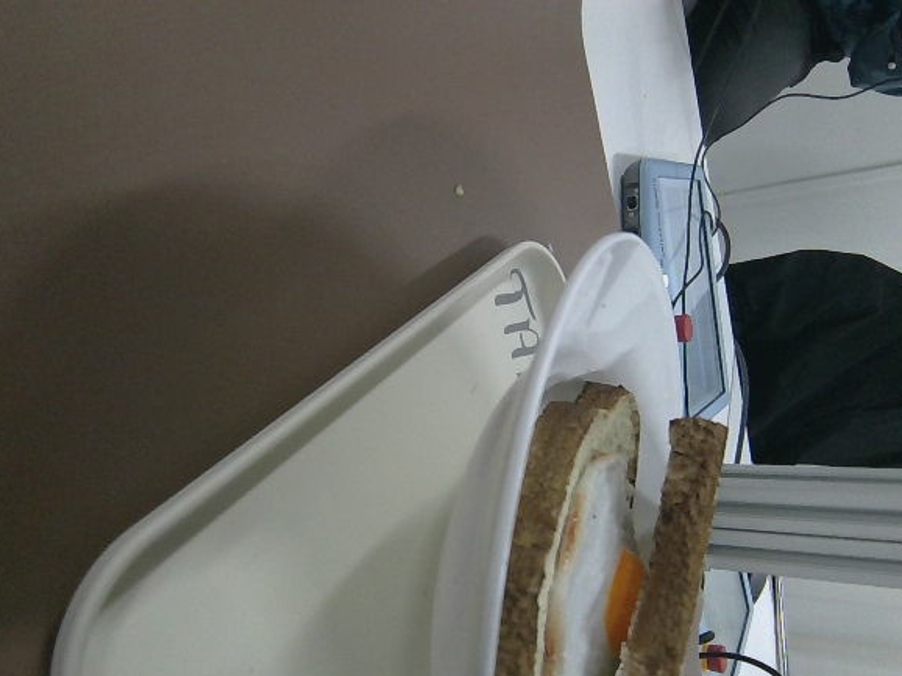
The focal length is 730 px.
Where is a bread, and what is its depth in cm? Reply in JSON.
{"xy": [668, 600], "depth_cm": 22.0}
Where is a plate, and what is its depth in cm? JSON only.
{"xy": [609, 331], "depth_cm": 26.9}
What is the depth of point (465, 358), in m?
0.287
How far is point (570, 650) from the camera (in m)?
0.223
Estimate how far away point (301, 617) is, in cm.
20.9
